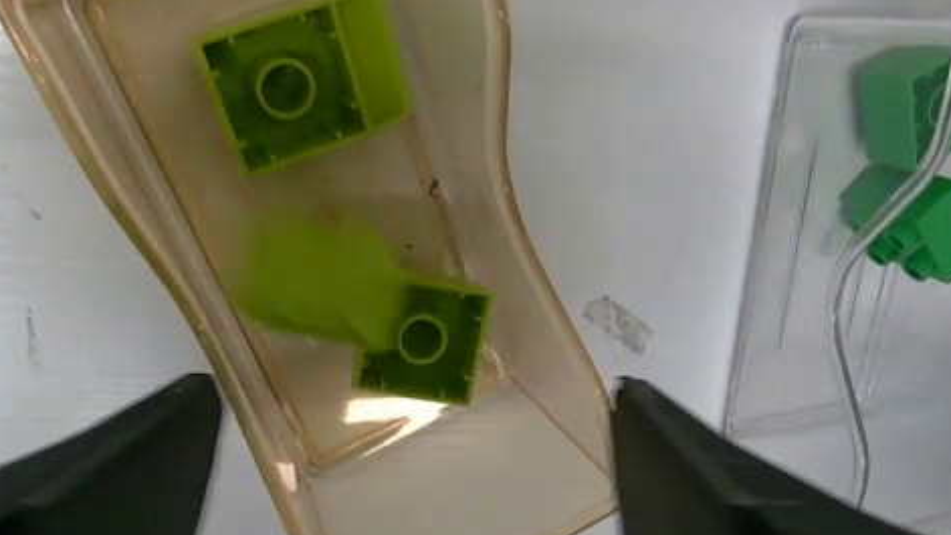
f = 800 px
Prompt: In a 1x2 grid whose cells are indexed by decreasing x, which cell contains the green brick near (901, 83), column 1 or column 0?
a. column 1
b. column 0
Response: b

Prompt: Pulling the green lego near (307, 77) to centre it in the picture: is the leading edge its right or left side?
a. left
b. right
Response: b

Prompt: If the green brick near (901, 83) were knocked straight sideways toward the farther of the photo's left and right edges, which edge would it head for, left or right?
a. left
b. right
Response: a

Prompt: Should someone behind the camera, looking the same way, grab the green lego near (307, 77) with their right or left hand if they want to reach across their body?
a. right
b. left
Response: a

